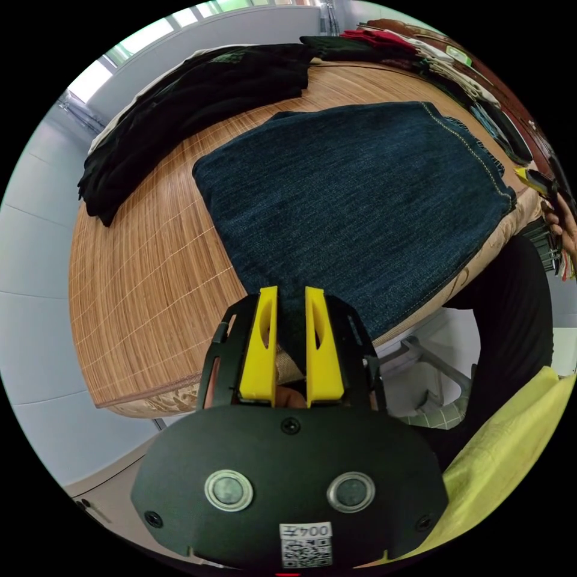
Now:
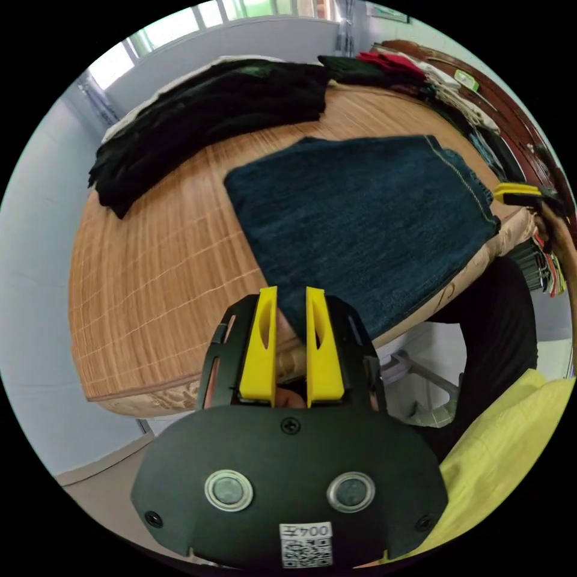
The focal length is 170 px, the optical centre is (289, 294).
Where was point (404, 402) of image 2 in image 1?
[414, 390]
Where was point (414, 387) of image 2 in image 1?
[425, 376]
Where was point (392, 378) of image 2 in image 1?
[402, 367]
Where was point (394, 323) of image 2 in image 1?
[394, 325]
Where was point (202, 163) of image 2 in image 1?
[178, 158]
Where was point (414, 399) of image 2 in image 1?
[425, 387]
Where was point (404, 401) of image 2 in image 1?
[415, 389]
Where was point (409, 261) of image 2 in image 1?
[412, 245]
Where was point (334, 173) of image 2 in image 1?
[315, 147]
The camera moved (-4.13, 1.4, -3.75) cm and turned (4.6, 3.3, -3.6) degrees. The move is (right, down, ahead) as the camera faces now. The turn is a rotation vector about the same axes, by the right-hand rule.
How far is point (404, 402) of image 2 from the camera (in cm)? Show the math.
Same point in image 1: (414, 390)
Lens distortion: too large to triangulate
Depth by eye ≈ 72.6 cm
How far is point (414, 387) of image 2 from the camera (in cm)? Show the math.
Same point in image 1: (425, 376)
Lens distortion: too large to triangulate
Depth by eye ≈ 71.9 cm
